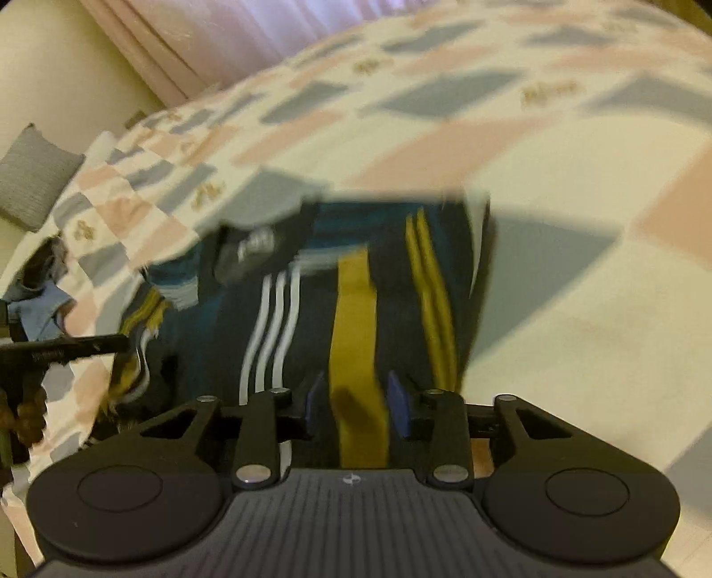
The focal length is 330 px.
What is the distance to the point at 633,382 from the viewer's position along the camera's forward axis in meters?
0.122

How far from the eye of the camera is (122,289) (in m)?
0.465

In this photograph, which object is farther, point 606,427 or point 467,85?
point 467,85

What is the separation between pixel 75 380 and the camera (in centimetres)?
41.9

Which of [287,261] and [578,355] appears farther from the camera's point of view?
[287,261]

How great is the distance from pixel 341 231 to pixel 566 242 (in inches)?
6.75

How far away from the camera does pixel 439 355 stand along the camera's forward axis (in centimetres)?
17.4

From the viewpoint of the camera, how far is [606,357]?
5.33 inches

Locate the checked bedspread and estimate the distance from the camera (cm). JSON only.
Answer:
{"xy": [556, 276], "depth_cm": 16.8}

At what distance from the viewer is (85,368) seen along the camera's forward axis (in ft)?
1.370

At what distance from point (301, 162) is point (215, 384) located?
279 millimetres

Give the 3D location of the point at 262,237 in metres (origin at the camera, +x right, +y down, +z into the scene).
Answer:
(-0.090, -0.070, 0.333)

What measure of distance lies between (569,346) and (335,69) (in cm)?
62.8

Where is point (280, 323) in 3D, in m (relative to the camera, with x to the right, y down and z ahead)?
(-0.051, 0.013, 0.239)

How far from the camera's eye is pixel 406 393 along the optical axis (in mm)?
104

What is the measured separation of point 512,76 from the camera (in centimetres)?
30.1

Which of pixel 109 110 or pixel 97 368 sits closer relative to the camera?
pixel 97 368

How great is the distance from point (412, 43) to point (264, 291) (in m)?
0.549

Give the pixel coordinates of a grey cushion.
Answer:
(34, 178)
